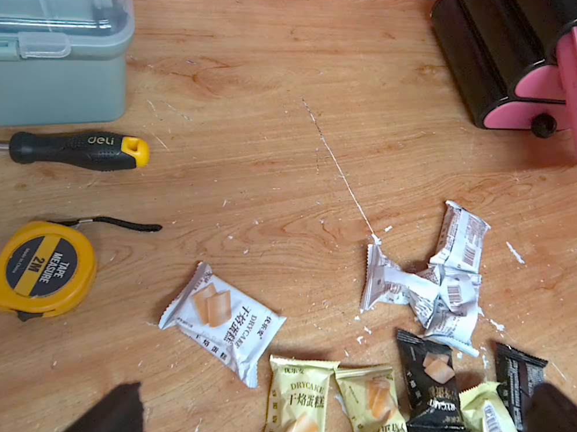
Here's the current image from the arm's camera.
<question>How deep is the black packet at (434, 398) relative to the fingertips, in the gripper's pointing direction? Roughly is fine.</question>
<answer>Approx. 13 cm.</answer>
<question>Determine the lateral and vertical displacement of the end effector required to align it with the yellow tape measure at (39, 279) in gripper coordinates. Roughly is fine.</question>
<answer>Go 20 cm to the left and 9 cm down.</answer>
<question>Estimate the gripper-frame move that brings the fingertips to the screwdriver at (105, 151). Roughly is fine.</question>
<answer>The hand-frame displacement from the fingertips to the screwdriver at (105, 151) is 18 cm to the left, 4 cm down and 23 cm forward.</answer>
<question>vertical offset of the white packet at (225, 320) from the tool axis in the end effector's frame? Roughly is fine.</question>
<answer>The up/down move of the end effector in its own frame that lines it up with the white packet at (225, 320) is 13 cm down.</answer>
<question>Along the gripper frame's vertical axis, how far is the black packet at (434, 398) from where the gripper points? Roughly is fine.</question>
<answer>The TCP, moving up or down in the gripper's frame to center on the black packet at (434, 398), needs to go 18 cm down.</answer>
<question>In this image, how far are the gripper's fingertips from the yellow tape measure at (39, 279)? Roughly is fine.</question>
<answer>roughly 26 cm</answer>
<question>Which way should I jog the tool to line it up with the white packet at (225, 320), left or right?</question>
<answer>I'm going with left.</answer>
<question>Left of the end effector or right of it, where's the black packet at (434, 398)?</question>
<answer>Right, as far as I can tell.</answer>
